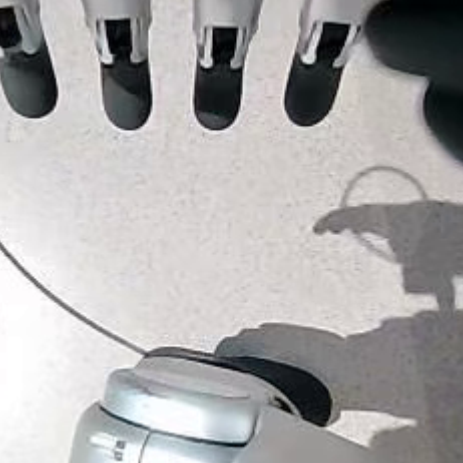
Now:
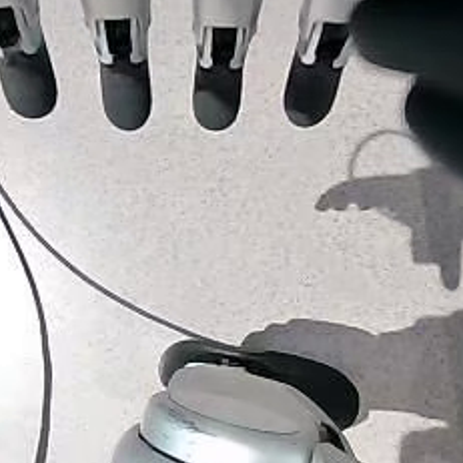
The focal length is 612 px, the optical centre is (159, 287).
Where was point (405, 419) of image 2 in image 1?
[377, 419]
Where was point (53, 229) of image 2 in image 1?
[26, 243]
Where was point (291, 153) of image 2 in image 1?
[258, 165]
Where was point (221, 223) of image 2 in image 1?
[193, 234]
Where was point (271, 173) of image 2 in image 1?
[240, 186]
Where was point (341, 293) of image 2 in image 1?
[311, 299]
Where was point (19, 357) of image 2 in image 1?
out of view
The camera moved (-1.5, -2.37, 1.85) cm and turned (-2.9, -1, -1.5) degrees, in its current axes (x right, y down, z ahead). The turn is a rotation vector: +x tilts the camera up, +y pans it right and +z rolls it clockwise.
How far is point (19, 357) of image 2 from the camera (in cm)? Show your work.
Same point in image 1: out of view, so can't triangulate
Estimated depth: about 61.9 cm
